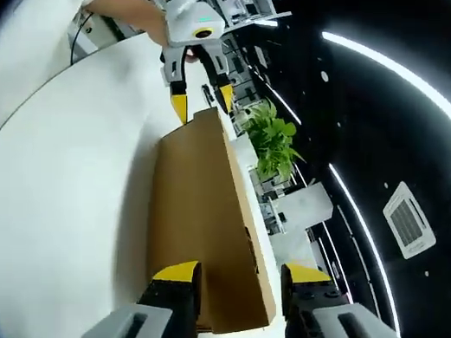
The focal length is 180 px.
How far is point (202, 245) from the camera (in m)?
0.141
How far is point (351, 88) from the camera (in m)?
2.171
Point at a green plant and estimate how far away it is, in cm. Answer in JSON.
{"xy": [271, 135], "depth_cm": 73.8}
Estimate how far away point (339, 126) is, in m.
3.003
